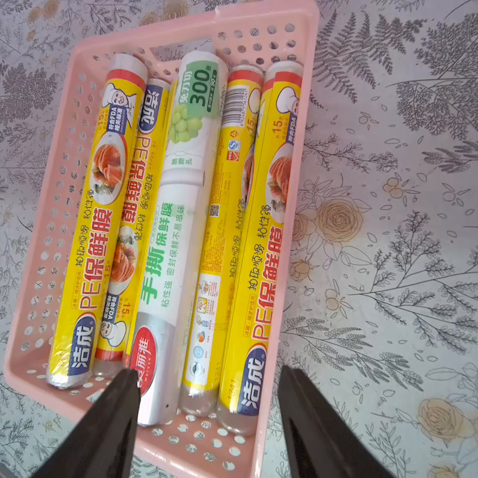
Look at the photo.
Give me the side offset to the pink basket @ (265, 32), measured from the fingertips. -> 4.9 cm right, roughly.
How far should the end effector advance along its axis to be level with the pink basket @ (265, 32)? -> About 21.9 cm.
